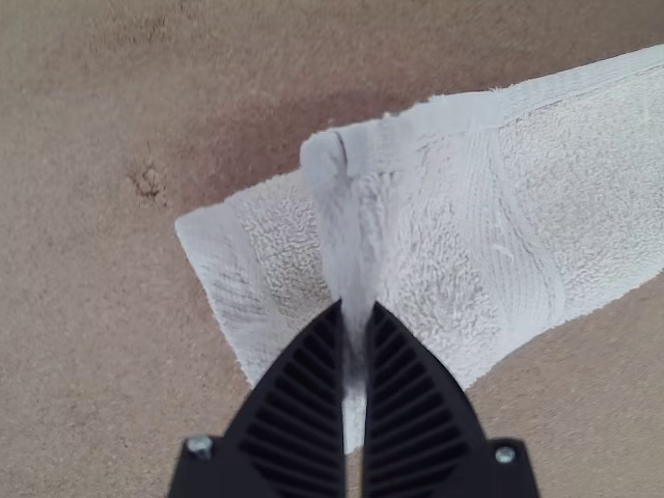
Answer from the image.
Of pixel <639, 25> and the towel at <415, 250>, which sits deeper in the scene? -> pixel <639, 25>
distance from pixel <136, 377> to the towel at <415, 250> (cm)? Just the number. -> 11.6
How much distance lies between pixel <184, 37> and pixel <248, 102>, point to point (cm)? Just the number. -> 4.3
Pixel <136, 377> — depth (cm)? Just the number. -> 19.6
